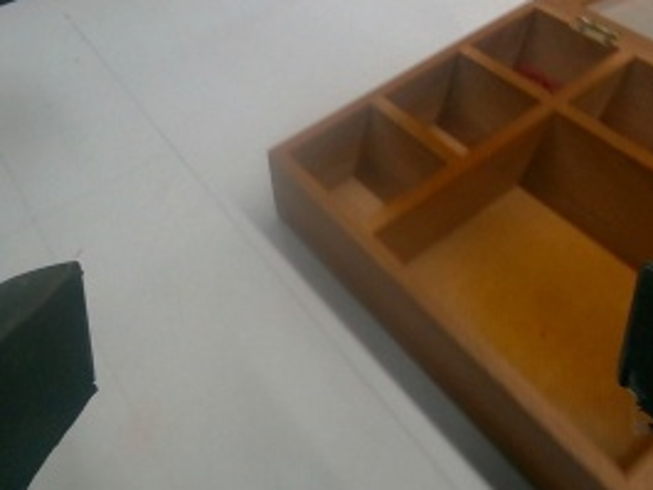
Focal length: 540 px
Query: Could you work out the distance between point (163, 338) and point (250, 208)? In inches, please. Format: JSON
Result: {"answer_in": 3.5}
Query: Point (163, 338) nearer to the lens than point (250, 208)? Format: JSON
Result: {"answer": true}
Query: Depth reading at point (531, 227)? In inches, please. Format: JSON
Result: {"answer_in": 11.1}
Query: How far is point (405, 395) from me, looking through this camera? In inches, please. Format: JSON
Result: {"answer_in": 9.3}
Query: Depth to point (575, 188), please. In inches, please. Format: JSON
Result: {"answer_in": 10.8}
